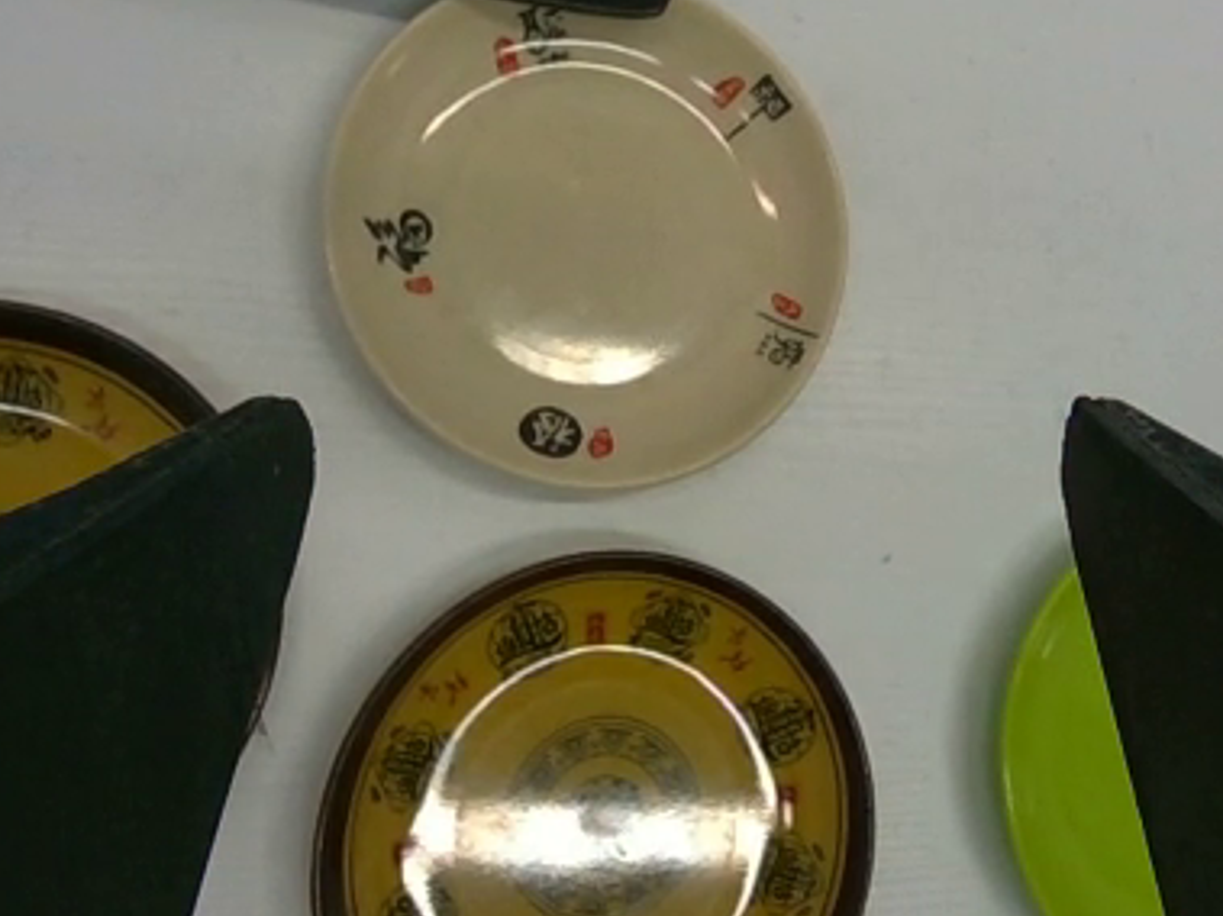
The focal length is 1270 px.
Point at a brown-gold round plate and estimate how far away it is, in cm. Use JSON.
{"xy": [598, 804], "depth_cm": 33.7}
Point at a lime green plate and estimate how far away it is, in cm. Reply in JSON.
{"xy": [1079, 833], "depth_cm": 37.9}
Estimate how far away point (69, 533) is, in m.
0.10
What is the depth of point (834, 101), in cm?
40.2
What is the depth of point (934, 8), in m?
0.42
